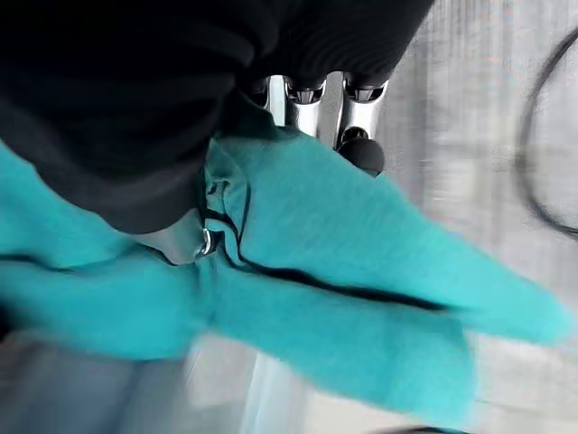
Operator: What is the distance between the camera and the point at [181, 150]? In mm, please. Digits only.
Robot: 62
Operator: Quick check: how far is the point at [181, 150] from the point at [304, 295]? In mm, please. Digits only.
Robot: 61
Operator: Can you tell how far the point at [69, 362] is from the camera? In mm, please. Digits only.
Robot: 102
